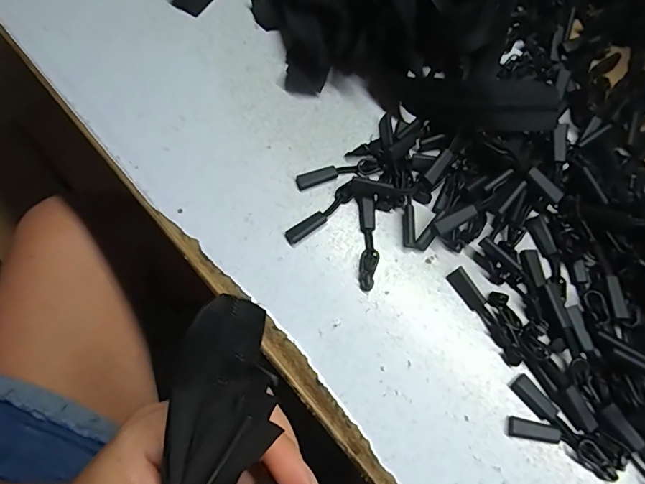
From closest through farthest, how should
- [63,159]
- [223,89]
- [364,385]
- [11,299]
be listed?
[364,385] → [223,89] → [11,299] → [63,159]

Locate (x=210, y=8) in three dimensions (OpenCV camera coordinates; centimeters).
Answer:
(-7.8, -16.2, 31.1)

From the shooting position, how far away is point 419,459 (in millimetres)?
216

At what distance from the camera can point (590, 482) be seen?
8.43 inches

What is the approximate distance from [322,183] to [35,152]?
781mm

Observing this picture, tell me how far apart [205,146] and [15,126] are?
0.693 m

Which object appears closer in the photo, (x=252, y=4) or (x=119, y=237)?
(x=252, y=4)

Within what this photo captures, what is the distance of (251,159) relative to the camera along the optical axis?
273 millimetres

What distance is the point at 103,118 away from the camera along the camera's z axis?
0.919 feet

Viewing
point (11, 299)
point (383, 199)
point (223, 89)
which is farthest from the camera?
point (11, 299)

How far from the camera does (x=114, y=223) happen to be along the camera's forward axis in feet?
1.322

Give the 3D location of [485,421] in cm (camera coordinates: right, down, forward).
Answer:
(8.1, 9.0, 22.3)

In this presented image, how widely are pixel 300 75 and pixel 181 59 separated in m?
0.081

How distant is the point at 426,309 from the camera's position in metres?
0.241

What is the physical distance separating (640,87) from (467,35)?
11.2 centimetres

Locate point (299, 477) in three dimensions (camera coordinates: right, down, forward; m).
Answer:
(-0.009, 0.088, 0.167)

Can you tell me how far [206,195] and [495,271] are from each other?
17.0 centimetres

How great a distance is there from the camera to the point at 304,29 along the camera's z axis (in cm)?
28.8

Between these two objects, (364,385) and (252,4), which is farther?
(252,4)

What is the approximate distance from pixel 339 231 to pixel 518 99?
120mm

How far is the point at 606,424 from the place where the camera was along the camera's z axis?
217mm

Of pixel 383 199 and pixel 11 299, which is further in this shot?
pixel 11 299

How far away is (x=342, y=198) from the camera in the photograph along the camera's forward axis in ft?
0.849
